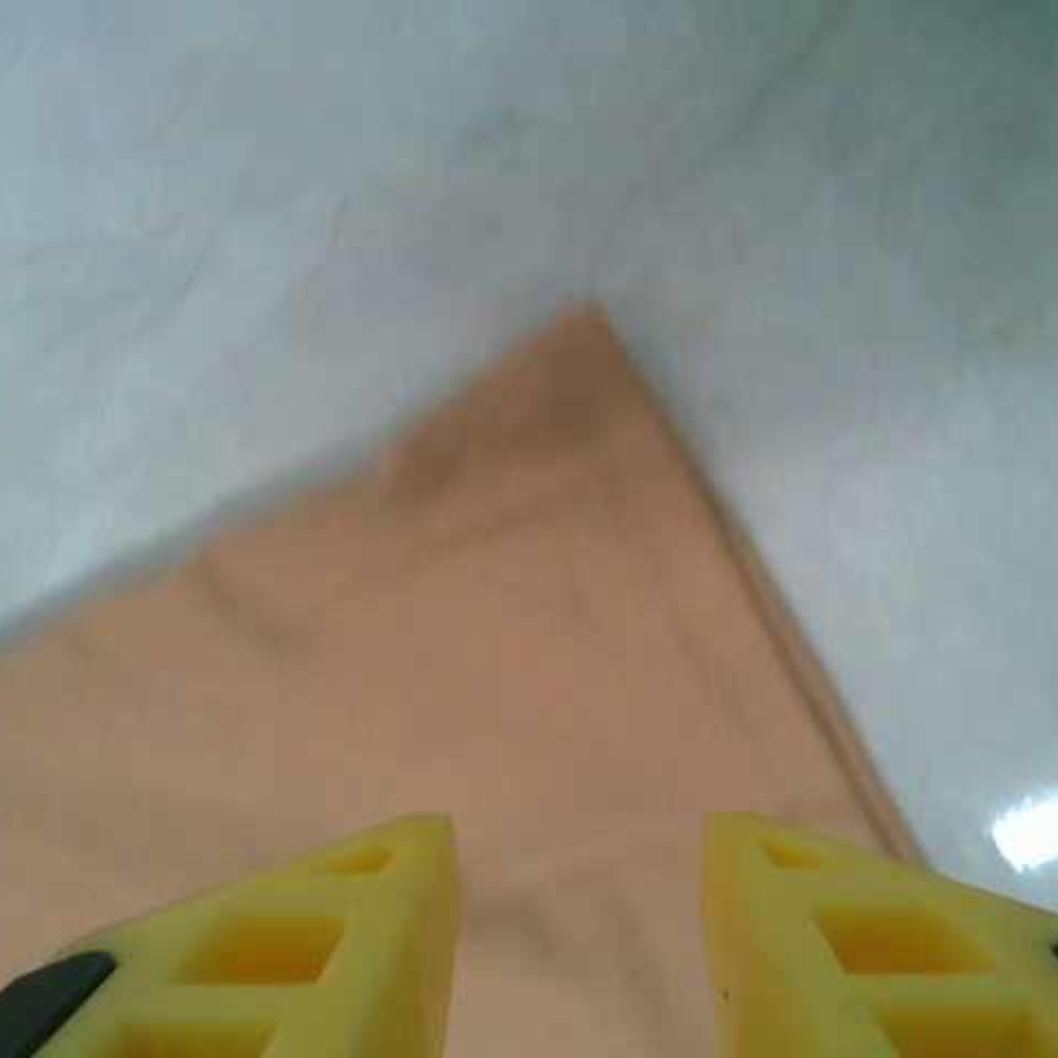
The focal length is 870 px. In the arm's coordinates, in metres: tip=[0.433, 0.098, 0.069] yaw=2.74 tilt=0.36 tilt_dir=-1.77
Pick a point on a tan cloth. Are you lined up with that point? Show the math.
Tan cloth: pixel (516, 633)
Spot straight below the gripper: (599, 702)
Error right in the picture ≈ -0.014 m
Error up in the picture ≈ 0.012 m
Picture right, in the arm's axes = (cos(yaw), sin(yaw)) = (cos(2.74), sin(2.74)) = (-0.920, 0.391)
Picture up, in the arm's axes = (-sin(yaw), cos(yaw)) = (-0.391, -0.920)
Move = error right · picture right + error up · picture up = -0.014 · (-0.920, 0.391) + 0.012 · (-0.391, -0.920) = (0.008, -0.017) m
Goal = tip + move = (0.433, 0.098) + (0.008, -0.017) = (0.441, 0.081) m
Length of the move = √(0.008² + (-0.017)²) = 0.019 m
Lined up (within 0.02 m)? 0.019 < 0.02, so yes
